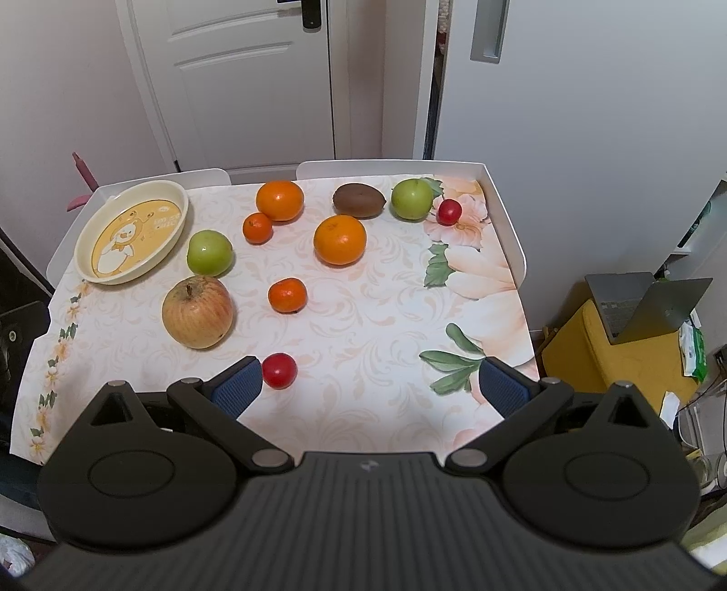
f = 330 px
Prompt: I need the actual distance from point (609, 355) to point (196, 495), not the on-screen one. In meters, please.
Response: About 0.874 m.

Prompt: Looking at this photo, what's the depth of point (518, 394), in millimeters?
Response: About 97 mm.

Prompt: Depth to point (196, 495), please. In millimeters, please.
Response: About 43 mm.

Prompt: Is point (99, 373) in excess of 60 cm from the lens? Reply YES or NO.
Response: NO.

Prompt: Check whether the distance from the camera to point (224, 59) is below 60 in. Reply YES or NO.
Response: YES.

